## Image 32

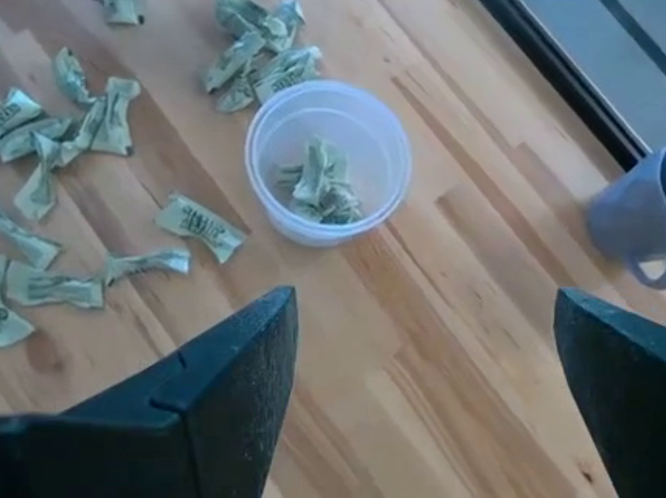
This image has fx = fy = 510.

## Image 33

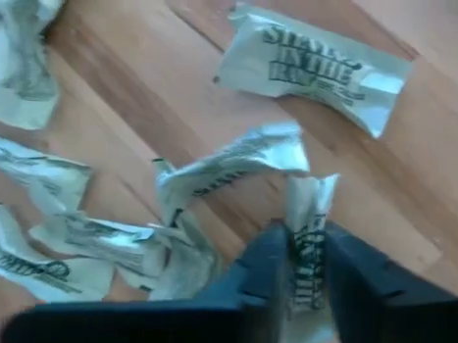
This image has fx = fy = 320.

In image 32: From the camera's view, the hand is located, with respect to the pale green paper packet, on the right.
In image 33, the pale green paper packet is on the right.
